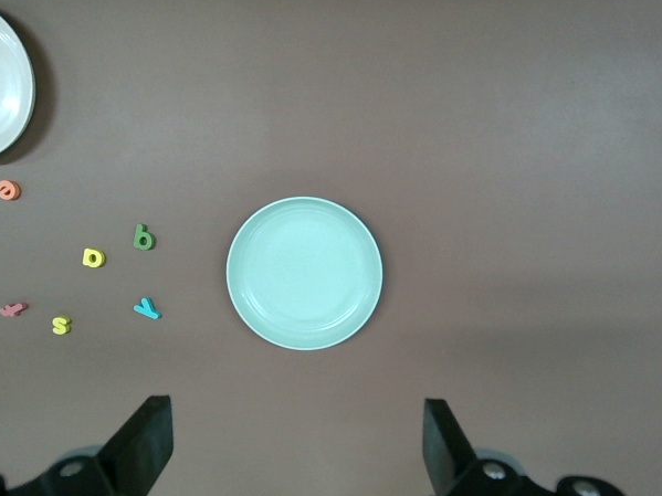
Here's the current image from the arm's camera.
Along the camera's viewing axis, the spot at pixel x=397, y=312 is 0.569m out.
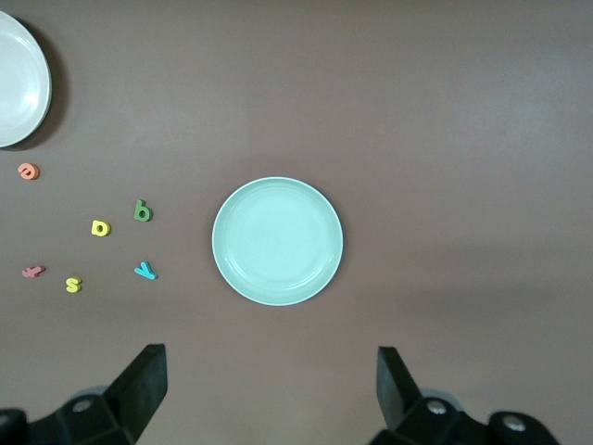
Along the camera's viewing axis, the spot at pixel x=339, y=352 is 0.590m out.
